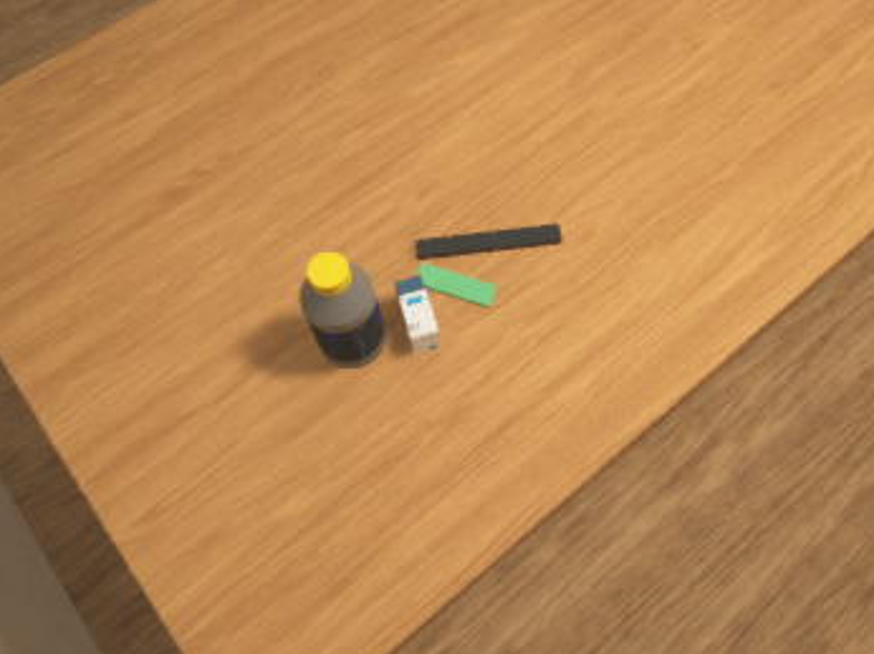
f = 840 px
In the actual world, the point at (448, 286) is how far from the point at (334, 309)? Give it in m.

0.14 meters.

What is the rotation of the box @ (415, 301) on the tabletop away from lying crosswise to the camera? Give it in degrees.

74°.

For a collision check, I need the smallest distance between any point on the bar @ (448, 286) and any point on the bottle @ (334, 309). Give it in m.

0.04 meters.

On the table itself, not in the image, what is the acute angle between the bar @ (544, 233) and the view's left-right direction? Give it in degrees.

6°.

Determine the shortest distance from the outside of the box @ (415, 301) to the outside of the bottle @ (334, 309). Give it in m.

0.02 meters.

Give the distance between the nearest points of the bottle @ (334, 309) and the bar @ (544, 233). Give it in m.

0.06 meters.

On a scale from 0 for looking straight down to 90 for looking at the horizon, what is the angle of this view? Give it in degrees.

27°.

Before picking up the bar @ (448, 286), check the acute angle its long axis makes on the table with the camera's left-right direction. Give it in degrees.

22°.

